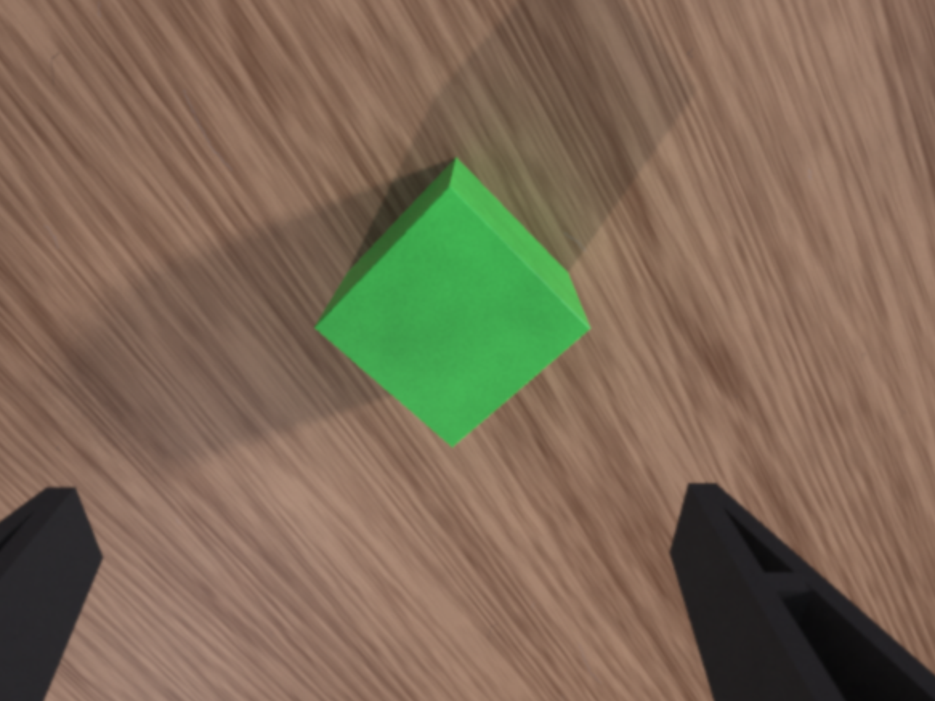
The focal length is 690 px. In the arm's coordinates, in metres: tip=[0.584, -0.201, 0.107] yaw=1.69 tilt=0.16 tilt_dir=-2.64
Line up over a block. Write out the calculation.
Block: at (454, 307)
Where the gripper would land: (428, 313)
Offset right in the image ≈ 0.006 m
Offset up in the image ≈ 0.001 m
Image right, in the arm's axes = (cos(yaw), sin(yaw)) = (cos(1.69), sin(1.69)) = (-0.119, 0.993)
Image up, in the arm's axes = (-sin(yaw), cos(yaw)) = (-0.993, -0.119)
Move = offset right * image right + offset up * image up = 0.006 * (-0.119, 0.993) + 0.001 * (-0.993, -0.119) = (-0.002, 0.006) m
New position = tip + move = (0.584, -0.201) + (-0.002, 0.006) = (0.582, -0.195) m
Length of the move = sqrt((-0.002)^2 + 0.006^2) = 0.006 m
Lined up already (within 0.02 m)? 0.006 < 0.02, so yes
